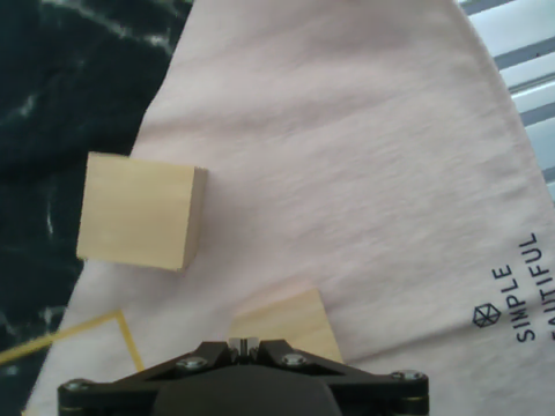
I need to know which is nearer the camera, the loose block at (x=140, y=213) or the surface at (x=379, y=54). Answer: loose block at (x=140, y=213)
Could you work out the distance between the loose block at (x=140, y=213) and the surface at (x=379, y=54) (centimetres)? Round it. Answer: 18
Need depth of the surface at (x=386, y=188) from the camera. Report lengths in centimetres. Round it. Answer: 35
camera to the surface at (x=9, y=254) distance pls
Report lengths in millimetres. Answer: 349
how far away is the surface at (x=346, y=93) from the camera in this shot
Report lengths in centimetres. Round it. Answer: 34
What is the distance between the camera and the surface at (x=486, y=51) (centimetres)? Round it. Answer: 33
